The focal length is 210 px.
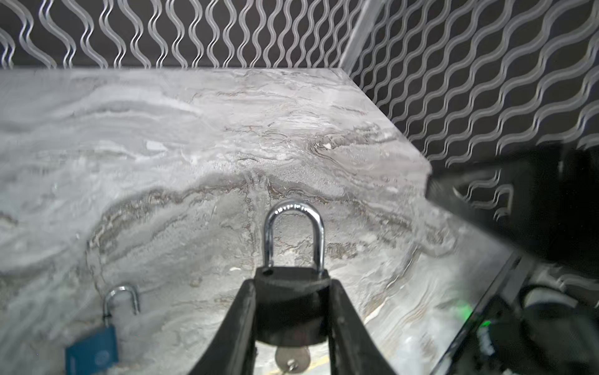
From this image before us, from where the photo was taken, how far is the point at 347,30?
0.720 m

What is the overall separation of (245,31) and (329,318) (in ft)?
2.148

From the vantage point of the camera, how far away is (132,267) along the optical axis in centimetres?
26.4

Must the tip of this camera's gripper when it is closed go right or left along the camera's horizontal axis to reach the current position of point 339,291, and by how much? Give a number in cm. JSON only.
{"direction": "right", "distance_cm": 1.8}

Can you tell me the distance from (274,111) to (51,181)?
1.323 feet

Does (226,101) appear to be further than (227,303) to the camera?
Yes

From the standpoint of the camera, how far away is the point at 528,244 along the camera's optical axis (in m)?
0.125

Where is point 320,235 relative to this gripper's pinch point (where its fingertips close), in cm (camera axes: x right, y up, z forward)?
(1.2, 2.6, 0.0)

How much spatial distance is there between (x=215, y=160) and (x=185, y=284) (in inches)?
7.82

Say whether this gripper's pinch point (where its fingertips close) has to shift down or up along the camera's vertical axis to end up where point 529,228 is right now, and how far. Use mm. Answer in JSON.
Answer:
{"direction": "up", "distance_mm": 21}

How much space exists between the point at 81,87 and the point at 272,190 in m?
0.402

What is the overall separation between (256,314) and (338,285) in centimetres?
3.4

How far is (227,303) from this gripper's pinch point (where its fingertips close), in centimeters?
22.4

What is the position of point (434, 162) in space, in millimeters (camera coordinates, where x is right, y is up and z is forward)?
(426, 36, 637)

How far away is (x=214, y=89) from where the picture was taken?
1.654ft

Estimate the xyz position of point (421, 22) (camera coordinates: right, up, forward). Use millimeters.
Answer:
(354, 396, 580)

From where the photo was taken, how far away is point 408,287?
36.1cm

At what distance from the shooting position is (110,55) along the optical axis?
0.458 meters

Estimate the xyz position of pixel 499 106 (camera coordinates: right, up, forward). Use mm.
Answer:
(476, 149, 485)

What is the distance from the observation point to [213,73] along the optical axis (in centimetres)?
54.1

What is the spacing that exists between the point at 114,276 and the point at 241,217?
16.7cm

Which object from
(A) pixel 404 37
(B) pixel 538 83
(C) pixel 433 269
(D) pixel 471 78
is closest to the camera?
(C) pixel 433 269

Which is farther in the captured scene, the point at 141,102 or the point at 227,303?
the point at 141,102

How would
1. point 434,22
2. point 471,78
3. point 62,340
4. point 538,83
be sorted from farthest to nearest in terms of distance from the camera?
point 434,22
point 471,78
point 538,83
point 62,340

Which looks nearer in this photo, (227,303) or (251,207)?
(227,303)

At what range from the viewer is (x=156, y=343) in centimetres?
23.3

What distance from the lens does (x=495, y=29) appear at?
0.461 m
